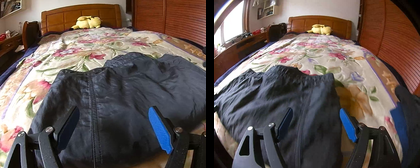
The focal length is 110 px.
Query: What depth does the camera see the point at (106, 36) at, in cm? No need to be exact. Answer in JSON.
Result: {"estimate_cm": 106}
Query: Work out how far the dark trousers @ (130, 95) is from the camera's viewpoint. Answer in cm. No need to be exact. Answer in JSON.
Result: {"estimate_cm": 18}
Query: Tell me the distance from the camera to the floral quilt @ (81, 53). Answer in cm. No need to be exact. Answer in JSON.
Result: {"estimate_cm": 58}
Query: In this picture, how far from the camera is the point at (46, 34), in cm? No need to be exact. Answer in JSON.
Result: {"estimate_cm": 128}
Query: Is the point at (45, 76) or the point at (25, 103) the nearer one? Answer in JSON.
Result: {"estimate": "point at (25, 103)"}
